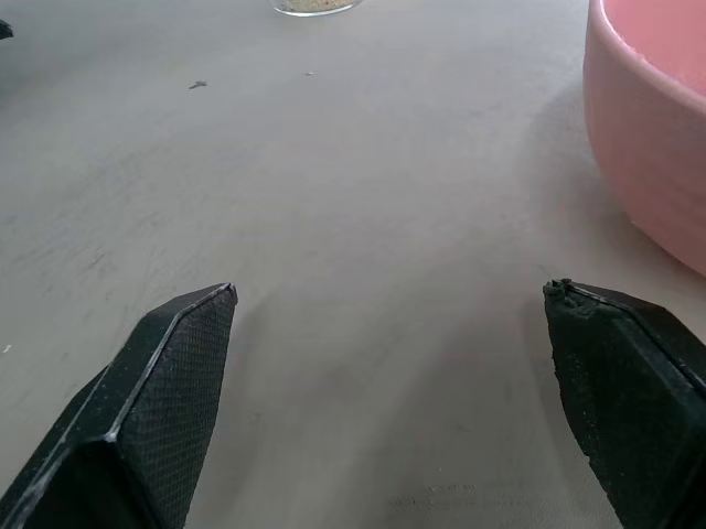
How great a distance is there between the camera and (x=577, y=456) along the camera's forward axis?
0.274 ft

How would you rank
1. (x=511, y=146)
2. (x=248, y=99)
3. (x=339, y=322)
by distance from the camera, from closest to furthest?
(x=339, y=322) → (x=511, y=146) → (x=248, y=99)

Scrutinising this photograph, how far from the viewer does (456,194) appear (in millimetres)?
135

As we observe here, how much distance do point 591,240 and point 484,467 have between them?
69 mm

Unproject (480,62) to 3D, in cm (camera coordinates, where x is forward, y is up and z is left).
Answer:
(18.3, 8.6, -5.7)

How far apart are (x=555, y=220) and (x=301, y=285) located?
0.074 meters

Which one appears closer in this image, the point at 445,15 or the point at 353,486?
the point at 353,486

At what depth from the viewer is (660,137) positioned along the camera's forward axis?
0.277ft

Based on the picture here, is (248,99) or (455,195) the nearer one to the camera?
(455,195)

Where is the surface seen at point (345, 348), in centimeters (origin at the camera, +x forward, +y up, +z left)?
(10.6, -2.1, 0.0)

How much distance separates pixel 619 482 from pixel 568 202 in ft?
0.268

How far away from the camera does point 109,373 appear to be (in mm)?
62

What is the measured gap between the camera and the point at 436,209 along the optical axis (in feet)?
0.433

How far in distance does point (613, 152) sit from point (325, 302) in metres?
0.081

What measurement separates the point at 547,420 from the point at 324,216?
3.28 inches

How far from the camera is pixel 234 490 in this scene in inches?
3.37

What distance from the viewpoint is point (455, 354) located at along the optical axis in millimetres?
101

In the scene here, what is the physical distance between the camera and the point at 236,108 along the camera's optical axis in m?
0.184

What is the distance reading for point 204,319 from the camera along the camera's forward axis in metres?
0.085

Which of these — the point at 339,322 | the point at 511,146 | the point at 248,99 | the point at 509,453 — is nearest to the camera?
the point at 509,453

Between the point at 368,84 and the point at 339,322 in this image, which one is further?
the point at 368,84

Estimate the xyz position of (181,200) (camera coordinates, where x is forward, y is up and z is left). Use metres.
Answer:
(0.151, 0.022, 0.058)

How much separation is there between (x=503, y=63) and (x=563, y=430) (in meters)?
0.153
